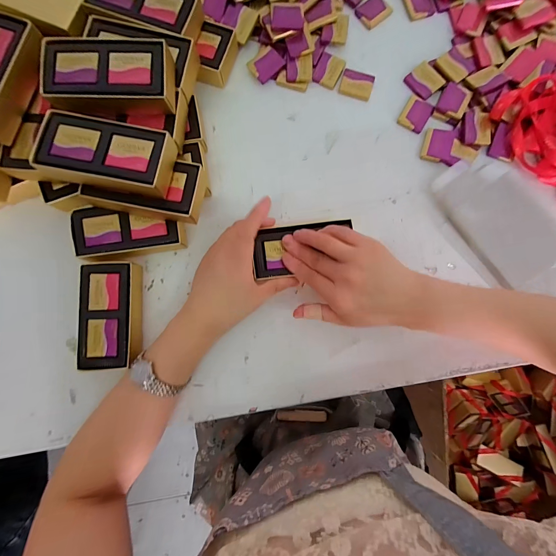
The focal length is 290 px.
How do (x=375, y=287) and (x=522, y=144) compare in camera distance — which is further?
(x=522, y=144)

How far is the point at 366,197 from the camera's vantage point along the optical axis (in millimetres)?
357

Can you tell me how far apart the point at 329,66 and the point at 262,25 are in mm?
96

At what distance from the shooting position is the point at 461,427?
32.90 inches

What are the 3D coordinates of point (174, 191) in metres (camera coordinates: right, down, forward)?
(-0.104, -0.087, 0.295)

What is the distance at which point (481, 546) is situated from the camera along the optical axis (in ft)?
0.584

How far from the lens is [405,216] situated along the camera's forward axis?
1.167ft

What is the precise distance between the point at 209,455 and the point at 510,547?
47.8 cm

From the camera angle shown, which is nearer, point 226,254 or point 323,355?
point 226,254

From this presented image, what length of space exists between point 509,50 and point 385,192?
234 millimetres

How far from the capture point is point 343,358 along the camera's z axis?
341 millimetres

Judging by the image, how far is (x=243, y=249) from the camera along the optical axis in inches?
10.87

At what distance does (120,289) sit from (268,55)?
1.090ft

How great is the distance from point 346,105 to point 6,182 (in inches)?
15.71

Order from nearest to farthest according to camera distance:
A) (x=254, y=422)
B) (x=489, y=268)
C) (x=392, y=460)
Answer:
(x=392, y=460) → (x=489, y=268) → (x=254, y=422)

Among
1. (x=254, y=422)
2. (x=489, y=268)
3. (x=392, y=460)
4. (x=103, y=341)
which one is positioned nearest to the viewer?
(x=392, y=460)

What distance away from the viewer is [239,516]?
0.839ft

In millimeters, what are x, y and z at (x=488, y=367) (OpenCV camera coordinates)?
(243, 103, 338)

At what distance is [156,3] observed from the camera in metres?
0.316

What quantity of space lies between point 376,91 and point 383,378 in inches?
13.88

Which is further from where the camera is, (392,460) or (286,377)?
(286,377)

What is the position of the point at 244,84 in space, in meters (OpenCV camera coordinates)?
(-0.042, -0.243, 0.368)

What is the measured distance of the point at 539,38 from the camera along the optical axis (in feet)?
1.187
